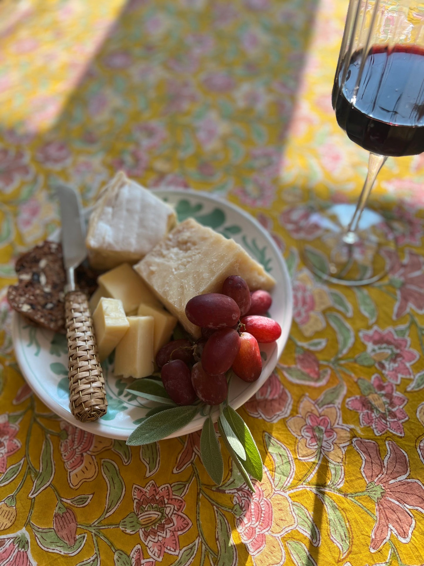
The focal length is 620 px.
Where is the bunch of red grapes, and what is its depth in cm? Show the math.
Position in the image: (218, 344)
Edges: (173, 399), (262, 291)
Size in the image = √((262 − 173)² + (399 − 291)²) = 140 px
Real size ≈ 8.7 cm
Distance = focal length × real size / size in the image = 620 × 8.7 / 140 = 38.5 cm
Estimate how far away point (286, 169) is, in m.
0.58
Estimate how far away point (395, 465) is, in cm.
39.3
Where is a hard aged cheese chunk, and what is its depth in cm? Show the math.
Position in the image: (196, 267)
Edges: (138, 273), (257, 263)
Size in the image = √((257 − 138)² + (273 − 263)²) = 119 px
Real size ≈ 8.1 cm
Distance = focal length × real size / size in the image = 620 × 8.1 / 119 = 42.2 cm
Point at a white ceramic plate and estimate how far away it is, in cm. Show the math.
Position in the image: (125, 407)
Edges: (46, 404), (275, 246)
Size in the image = √((275 − 46)² + (404 − 246)²) = 278 px
Real size ≈ 18.7 cm
Distance = focal length × real size / size in the image = 620 × 18.7 / 278 = 41.7 cm
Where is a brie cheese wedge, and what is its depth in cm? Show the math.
Position in the image: (126, 223)
Edges: (92, 265), (151, 192)
Size in the image = √((151 − 92)² + (265 − 192)²) = 94 px
Real size ≈ 6.9 cm
Distance = focal length × real size / size in the image = 620 × 6.9 / 94 = 45.5 cm
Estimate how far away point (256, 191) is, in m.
0.56
